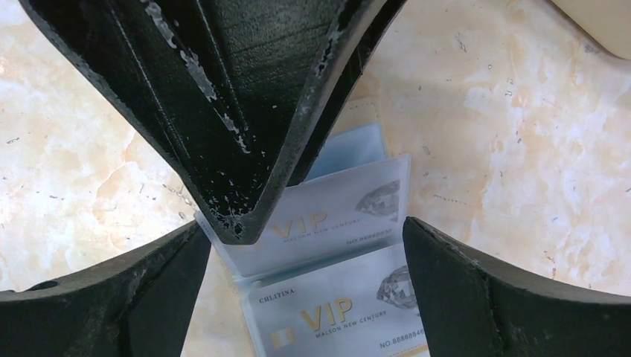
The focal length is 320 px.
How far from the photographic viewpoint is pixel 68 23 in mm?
61

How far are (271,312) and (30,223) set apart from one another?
0.420 feet

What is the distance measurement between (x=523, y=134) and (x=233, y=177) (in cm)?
18.0

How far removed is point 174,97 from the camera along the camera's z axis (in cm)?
7.3

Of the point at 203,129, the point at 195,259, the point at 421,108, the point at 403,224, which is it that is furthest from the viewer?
the point at 421,108

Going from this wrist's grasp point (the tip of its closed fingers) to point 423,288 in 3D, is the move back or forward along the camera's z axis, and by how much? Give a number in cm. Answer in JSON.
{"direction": "back", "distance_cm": 2.5}

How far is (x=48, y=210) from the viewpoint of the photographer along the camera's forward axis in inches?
6.26

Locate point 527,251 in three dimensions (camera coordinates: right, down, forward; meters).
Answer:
(0.131, 0.044, 0.196)

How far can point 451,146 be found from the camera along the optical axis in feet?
0.60

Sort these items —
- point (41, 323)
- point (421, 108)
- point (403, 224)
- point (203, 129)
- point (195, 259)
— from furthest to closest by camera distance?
point (421, 108)
point (403, 224)
point (195, 259)
point (203, 129)
point (41, 323)

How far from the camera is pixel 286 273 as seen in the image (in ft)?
0.55

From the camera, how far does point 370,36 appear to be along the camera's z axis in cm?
9.6

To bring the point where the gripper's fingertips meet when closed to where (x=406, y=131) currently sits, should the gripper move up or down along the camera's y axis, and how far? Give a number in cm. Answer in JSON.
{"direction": "up", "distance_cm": 4.8}

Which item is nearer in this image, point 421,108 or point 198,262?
point 198,262

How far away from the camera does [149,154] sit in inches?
6.38

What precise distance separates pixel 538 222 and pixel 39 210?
0.28 m

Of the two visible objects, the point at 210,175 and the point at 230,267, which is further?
the point at 230,267

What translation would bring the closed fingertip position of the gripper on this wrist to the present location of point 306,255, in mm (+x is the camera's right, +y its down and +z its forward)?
(-1, 18, 17)

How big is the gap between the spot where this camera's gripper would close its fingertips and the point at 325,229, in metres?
0.02

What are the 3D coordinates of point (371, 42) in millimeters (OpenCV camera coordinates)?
(17, -42, 96)

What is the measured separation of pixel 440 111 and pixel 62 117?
195 mm

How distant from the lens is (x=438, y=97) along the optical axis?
0.18 meters

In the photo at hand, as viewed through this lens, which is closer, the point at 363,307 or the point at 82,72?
the point at 82,72

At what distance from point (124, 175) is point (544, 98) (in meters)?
0.24

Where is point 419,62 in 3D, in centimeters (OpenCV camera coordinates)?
(5.7, -6.4, 17.5)

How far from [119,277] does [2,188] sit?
13.1cm

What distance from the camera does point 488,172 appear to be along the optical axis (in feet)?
0.61
